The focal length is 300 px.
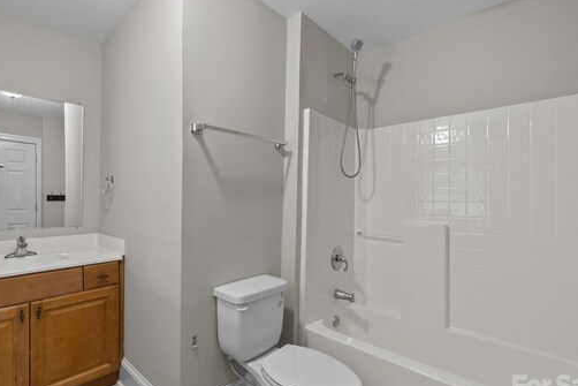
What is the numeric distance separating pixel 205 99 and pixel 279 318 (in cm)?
126

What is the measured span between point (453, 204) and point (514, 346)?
0.82 metres

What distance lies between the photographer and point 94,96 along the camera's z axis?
2161 mm

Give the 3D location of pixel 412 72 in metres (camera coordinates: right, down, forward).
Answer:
(0.88, -0.87, 2.24)

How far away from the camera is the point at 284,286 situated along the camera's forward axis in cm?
171

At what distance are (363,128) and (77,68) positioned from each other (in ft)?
7.24

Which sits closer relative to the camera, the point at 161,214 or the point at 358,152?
the point at 161,214

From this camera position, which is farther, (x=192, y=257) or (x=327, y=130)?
(x=327, y=130)

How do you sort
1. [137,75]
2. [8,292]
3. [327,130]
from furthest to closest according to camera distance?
[327,130]
[137,75]
[8,292]

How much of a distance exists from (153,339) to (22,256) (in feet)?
3.44

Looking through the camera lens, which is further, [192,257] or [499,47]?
[499,47]

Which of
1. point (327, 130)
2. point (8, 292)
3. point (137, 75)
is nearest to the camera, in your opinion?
point (8, 292)

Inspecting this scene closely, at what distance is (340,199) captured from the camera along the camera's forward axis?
220 centimetres

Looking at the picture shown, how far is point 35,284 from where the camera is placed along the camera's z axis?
1455 mm

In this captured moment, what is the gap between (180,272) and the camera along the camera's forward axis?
1403 millimetres

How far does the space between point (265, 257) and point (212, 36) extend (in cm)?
128

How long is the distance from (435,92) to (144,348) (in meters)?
2.47

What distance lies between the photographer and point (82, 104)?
2092 millimetres

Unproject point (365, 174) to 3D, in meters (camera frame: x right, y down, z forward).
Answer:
(0.57, -0.14, 2.34)

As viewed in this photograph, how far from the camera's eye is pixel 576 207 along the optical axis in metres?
1.66

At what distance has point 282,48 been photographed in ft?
6.40

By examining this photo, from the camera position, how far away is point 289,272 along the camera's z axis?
190 cm

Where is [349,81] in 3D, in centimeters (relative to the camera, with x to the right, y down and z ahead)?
(43, -81, 222)
